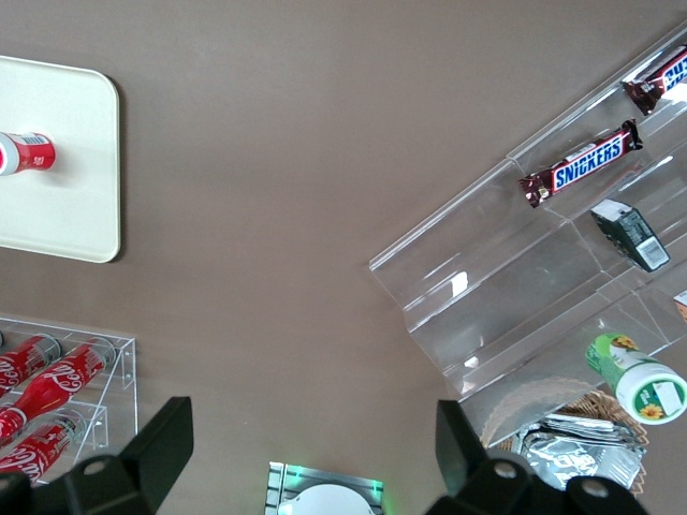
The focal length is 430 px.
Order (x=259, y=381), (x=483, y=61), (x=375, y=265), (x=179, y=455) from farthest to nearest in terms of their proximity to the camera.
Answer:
(x=259, y=381) > (x=375, y=265) > (x=483, y=61) > (x=179, y=455)

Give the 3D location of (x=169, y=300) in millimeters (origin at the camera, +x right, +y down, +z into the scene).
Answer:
(-267, 69, 630)

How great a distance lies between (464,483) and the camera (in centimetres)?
10.5

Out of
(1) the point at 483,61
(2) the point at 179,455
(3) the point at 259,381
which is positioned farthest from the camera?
(3) the point at 259,381

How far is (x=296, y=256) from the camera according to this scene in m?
0.594

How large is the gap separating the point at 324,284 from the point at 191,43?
0.348 meters

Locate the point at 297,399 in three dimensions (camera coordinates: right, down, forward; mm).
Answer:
(-82, 228, 667)

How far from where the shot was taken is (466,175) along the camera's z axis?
54.9 centimetres

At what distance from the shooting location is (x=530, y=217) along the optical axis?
0.561 meters

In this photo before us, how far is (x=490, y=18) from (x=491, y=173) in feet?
0.578

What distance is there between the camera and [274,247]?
1.941ft

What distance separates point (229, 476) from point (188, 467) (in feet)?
0.285

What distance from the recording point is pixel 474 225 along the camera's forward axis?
567 millimetres

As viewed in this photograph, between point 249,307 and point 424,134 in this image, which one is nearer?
point 424,134

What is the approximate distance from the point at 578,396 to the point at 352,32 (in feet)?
1.730

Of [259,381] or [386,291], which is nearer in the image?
[386,291]

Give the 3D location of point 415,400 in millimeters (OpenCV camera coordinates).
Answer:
(101, 226, 656)

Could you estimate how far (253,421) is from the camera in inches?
27.02

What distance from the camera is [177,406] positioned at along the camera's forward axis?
12.8 cm

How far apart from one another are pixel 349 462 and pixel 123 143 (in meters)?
0.589

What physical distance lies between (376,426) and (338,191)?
1.236 ft

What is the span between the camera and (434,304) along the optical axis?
596 mm

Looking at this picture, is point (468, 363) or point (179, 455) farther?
point (468, 363)
